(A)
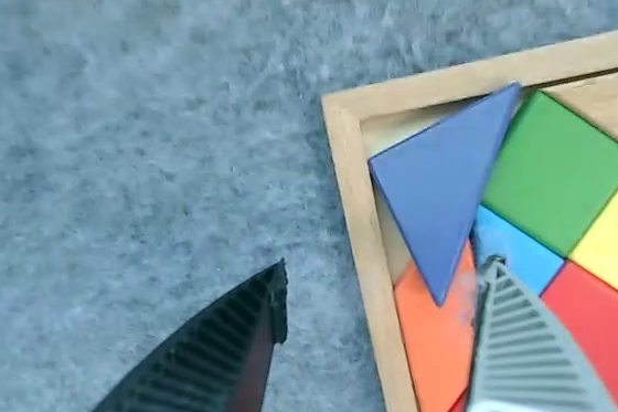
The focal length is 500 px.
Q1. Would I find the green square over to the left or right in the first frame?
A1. Right.

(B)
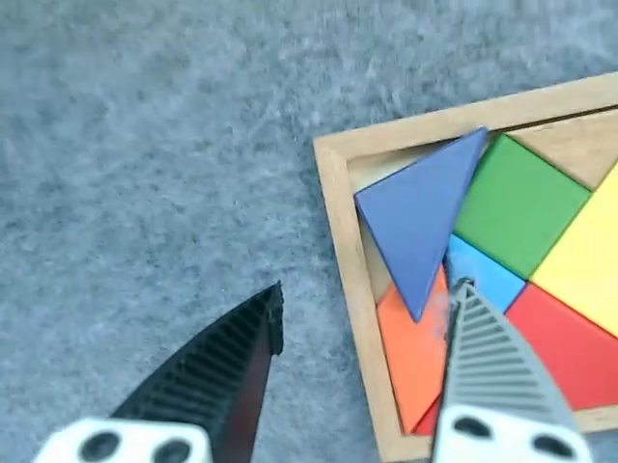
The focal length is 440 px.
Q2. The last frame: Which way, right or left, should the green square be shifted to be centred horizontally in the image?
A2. Left.

